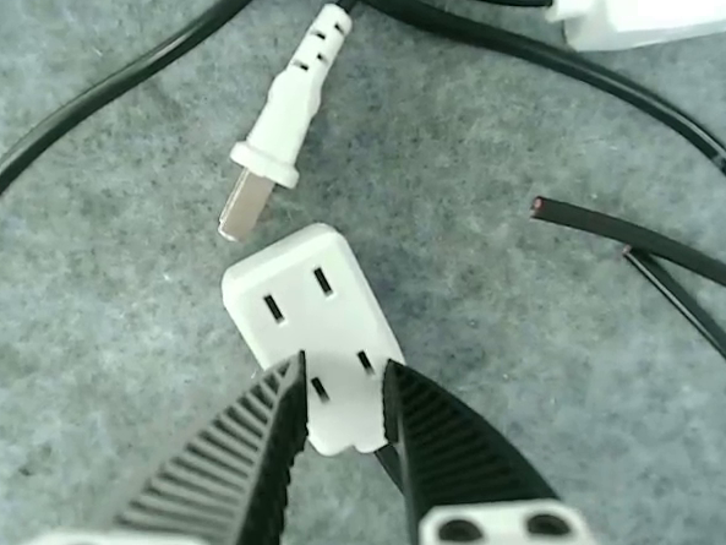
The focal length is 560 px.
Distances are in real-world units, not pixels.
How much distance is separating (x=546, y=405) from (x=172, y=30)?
113 mm

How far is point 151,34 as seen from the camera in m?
0.105

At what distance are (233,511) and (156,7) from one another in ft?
0.293

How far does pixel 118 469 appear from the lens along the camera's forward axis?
12.5 centimetres

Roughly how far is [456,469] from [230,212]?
0.058 metres

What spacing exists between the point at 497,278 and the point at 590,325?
0.025 metres

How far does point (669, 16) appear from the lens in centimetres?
9.8

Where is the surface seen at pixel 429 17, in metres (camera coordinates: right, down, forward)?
(0.013, -0.049, 0.107)

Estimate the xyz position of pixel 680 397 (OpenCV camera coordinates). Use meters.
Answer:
(0.075, 0.029, 0.134)

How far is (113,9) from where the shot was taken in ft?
0.338

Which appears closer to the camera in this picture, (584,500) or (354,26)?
(354,26)

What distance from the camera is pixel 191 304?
0.383 feet

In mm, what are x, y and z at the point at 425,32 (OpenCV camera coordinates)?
(12, -47, 110)

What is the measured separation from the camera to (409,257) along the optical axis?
0.391ft

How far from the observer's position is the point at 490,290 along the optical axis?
0.403 feet

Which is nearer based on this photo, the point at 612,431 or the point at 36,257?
the point at 36,257

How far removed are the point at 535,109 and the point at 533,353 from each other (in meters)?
0.053

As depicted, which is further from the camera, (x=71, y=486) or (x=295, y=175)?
(x=71, y=486)

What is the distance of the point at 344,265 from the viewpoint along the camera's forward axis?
0.105 m

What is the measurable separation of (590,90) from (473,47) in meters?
0.026

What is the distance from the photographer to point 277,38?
4.21 inches
